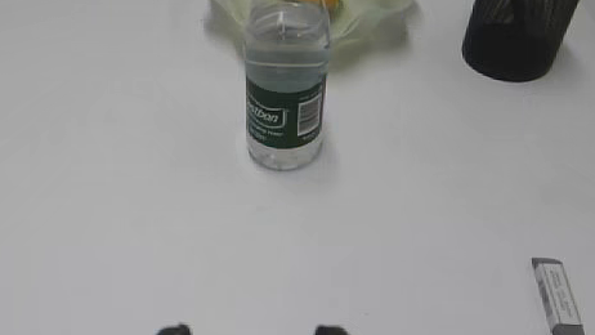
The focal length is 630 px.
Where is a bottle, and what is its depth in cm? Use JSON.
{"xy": [289, 25], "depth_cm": 40.2}
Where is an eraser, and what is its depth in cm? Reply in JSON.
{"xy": [551, 277], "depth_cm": 40.4}
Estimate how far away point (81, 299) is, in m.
0.411
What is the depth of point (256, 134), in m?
0.465
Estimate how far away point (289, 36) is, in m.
0.405
